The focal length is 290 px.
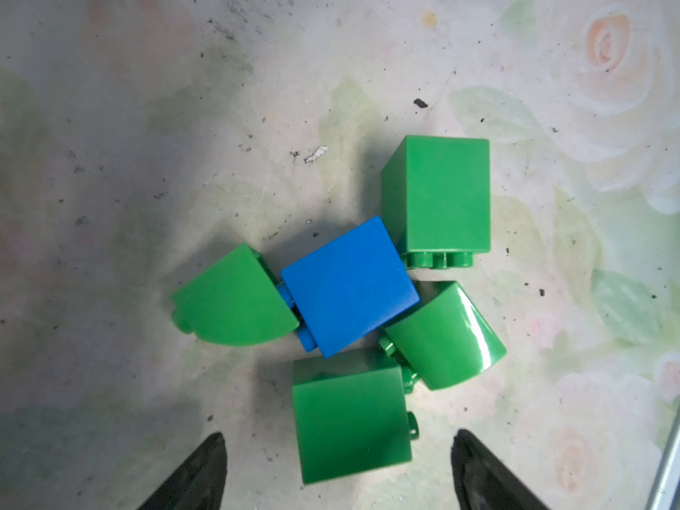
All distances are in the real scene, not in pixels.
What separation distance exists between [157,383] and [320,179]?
10.4 cm

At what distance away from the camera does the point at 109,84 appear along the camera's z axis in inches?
4.68

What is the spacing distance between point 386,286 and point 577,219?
118mm

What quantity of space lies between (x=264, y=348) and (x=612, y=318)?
0.565 ft

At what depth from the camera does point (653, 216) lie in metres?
0.15

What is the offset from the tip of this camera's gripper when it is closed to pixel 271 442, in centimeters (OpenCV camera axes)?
(-2.8, 1.7, 2.7)

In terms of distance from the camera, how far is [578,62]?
0.15 metres

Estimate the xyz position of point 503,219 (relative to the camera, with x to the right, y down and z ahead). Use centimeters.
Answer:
(7.9, -1.5, 13.9)

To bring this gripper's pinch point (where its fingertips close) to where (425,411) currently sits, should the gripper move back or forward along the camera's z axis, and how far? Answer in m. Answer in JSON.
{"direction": "forward", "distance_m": 0.037}

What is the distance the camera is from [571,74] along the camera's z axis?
15.0 centimetres

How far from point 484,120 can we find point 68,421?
0.21m

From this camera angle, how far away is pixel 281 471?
0.383 feet

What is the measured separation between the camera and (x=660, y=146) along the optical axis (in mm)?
154

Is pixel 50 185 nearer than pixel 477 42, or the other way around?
pixel 50 185

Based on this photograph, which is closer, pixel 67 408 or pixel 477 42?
pixel 67 408

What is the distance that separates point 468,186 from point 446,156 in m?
0.01

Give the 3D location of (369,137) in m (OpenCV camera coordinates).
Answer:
(0.013, -0.049, 0.133)

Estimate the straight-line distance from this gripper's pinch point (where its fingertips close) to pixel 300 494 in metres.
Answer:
0.05

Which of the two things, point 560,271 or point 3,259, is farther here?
point 560,271

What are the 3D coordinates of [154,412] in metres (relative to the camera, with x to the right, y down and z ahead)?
(-0.075, 0.059, 0.112)

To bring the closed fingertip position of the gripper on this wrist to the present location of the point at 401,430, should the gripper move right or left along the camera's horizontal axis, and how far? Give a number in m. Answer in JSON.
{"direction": "right", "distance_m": 0.022}

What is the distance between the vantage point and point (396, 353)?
108 millimetres

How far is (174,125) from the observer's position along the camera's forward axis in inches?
4.78

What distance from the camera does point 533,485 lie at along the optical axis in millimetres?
132

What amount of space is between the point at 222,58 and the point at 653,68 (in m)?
0.21
